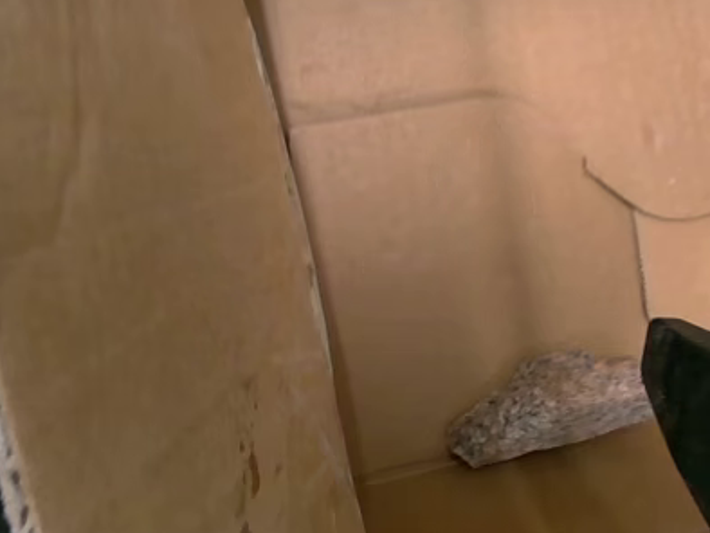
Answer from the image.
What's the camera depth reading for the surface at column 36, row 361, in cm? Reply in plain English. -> About 7.1 centimetres from the camera.
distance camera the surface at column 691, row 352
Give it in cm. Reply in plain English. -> I'd say 9.7 centimetres.
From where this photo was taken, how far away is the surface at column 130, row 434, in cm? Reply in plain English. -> Its depth is about 8.1 centimetres.
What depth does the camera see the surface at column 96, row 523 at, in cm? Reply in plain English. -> About 7.4 centimetres from the camera.
